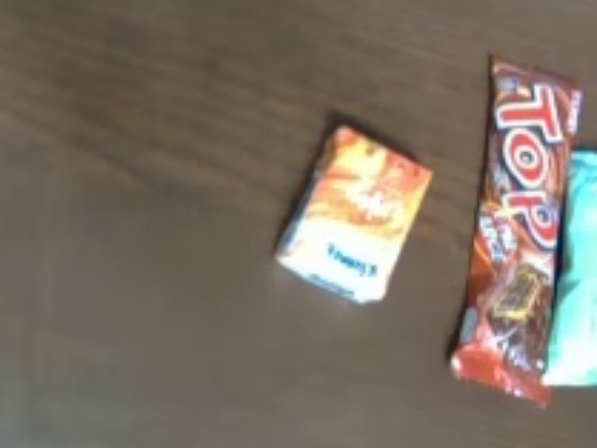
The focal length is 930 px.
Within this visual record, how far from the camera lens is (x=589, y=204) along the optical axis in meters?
0.51

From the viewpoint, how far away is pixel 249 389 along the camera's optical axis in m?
0.47

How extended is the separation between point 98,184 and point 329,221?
11.7cm

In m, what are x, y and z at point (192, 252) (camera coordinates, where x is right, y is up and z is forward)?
(-0.055, -0.015, 0.474)

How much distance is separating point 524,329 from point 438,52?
0.16 meters

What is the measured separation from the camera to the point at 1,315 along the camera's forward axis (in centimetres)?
44.0

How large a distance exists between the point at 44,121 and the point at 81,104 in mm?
21

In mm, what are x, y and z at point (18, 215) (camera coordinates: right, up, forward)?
(-141, 4, 451)

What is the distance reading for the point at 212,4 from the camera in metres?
0.50

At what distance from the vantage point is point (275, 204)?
0.49 m

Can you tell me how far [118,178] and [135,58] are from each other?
66 millimetres

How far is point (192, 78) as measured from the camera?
491mm

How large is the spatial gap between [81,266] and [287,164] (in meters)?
0.12

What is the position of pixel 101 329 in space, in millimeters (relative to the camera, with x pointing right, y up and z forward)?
(-99, -53, 454)

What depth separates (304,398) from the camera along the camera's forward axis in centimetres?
47.8

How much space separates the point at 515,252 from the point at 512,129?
6.6cm

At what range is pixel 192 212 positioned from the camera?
0.48 m

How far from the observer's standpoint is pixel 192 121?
48.7cm
